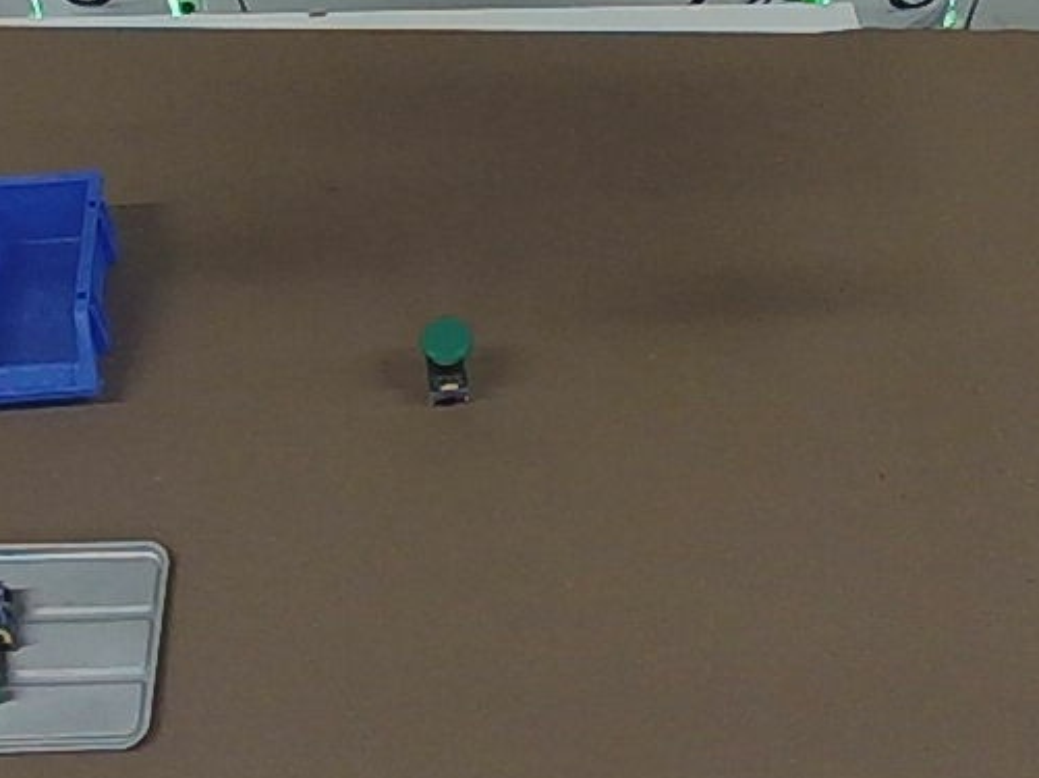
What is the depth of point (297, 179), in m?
1.136
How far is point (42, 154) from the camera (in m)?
1.143
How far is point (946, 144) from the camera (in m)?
1.168
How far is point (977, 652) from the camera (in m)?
0.895
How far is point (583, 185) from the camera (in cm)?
113.6
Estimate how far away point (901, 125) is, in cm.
117.5
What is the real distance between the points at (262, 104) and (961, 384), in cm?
65.9
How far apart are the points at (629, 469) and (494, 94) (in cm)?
40.6
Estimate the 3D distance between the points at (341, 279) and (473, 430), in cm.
18.2
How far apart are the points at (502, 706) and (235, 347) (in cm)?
35.8
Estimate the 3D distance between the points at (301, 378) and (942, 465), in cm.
50.2
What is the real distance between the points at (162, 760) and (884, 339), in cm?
63.5
